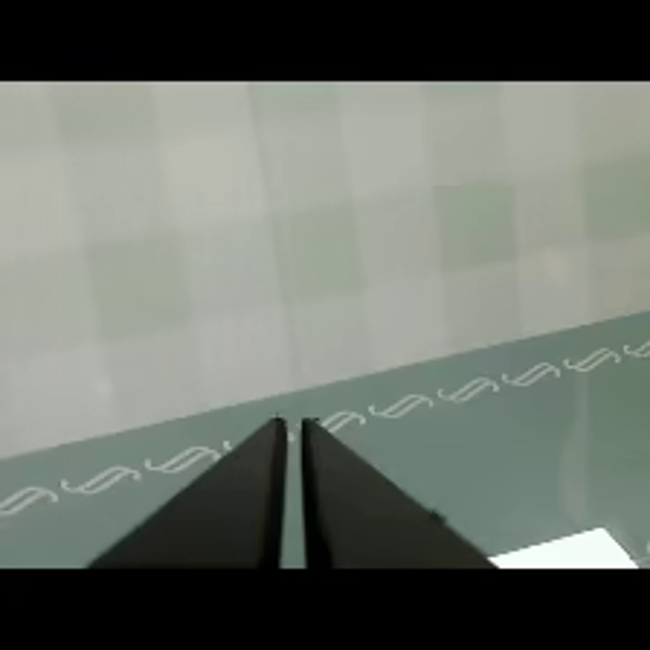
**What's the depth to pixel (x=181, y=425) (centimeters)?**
30.4 cm

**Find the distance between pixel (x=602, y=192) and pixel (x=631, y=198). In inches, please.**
0.7 in

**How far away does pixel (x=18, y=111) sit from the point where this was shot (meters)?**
0.271 m

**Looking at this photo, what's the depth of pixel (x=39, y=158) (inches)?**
10.8 in

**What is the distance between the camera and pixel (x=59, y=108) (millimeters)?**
275 mm

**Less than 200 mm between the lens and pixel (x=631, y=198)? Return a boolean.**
false

